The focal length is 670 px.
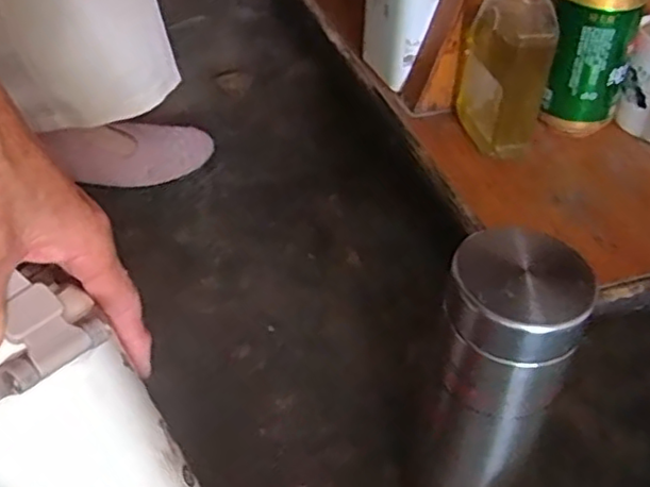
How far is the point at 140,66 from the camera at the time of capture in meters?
0.507

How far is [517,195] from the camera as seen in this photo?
1.426ft

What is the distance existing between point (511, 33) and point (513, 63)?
18 millimetres

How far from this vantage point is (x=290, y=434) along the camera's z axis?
44.0 cm

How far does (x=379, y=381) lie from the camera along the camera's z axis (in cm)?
46.7

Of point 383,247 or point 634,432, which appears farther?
point 383,247

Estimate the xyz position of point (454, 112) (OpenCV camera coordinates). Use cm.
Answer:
(10.0, -10.1, 50.9)

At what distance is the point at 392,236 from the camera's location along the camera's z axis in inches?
23.38

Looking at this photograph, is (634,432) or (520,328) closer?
(520,328)

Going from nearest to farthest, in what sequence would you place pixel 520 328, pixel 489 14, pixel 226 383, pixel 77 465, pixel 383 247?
pixel 520 328 < pixel 77 465 < pixel 489 14 < pixel 226 383 < pixel 383 247

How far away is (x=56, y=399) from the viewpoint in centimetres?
29.0

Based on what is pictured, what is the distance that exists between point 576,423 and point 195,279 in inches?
12.00

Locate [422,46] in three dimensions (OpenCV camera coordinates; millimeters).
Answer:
(75, -151, 508)

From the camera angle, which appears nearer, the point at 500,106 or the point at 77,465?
the point at 77,465

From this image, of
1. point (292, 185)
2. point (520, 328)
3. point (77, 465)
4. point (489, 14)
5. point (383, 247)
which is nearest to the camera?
point (520, 328)

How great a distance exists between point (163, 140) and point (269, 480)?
332 mm

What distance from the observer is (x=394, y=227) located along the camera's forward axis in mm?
604

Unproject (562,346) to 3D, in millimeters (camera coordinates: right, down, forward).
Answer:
(97, 42, 268)

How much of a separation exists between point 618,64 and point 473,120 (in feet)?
0.356

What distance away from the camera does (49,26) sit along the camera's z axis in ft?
1.473

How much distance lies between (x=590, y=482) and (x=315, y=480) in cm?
17.8

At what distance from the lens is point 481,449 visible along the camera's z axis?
1.037 feet

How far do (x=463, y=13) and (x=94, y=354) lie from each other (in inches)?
13.32
